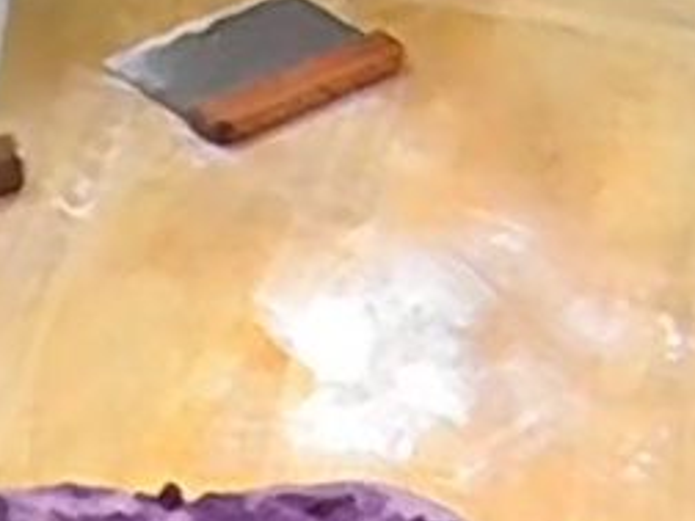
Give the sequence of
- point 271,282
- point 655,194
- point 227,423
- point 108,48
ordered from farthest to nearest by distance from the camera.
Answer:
point 108,48
point 655,194
point 271,282
point 227,423

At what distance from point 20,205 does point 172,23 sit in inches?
8.48

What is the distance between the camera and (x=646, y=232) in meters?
0.91

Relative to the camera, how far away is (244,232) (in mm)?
873

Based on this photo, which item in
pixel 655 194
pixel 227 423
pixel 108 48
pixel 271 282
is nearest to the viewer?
pixel 227 423

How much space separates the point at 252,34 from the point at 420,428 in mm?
352

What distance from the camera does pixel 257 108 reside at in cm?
93.7

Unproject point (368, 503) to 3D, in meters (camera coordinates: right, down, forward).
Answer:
(0.009, 0.104, 0.727)

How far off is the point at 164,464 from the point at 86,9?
1.289ft

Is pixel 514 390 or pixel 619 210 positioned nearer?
pixel 514 390

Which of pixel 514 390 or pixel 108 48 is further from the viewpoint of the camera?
pixel 108 48

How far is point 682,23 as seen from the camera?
1.08m

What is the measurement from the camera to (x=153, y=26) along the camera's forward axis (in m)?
1.04

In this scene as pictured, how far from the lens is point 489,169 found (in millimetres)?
948

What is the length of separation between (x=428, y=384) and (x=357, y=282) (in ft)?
0.26

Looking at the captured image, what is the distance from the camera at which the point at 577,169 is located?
0.95 m

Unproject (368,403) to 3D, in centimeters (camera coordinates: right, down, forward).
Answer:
(1.0, 6.7, 79.0)

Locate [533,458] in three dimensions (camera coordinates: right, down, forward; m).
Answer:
(0.084, 0.090, 0.771)

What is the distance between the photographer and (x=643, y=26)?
1.07 meters

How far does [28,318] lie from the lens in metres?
0.80

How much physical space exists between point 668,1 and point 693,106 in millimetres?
111

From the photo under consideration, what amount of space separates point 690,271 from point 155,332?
0.28 metres

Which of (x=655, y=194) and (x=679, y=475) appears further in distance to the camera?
(x=655, y=194)
